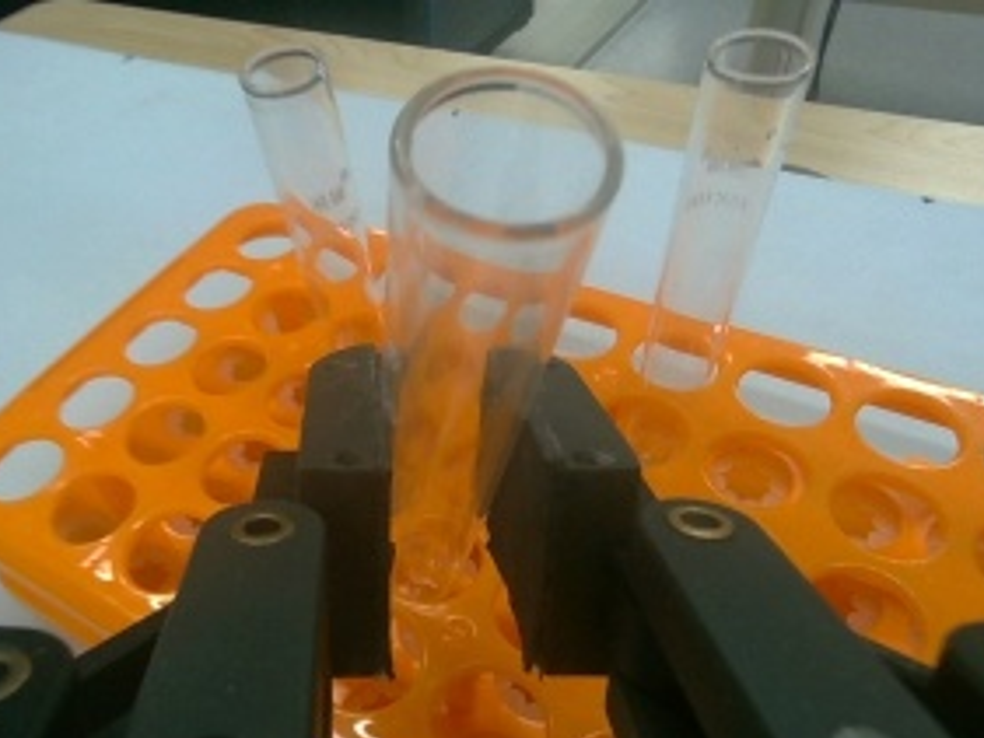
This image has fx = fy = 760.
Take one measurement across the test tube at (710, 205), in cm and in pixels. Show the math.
Physical size: about 1.4 cm
Endpoints: (681, 196), (761, 222)
Size in pixels = sqrt((761 - 681)^2 + (222 - 196)^2) = 84 px
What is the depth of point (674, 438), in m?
0.15
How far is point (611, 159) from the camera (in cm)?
6.3
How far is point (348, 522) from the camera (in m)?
0.08
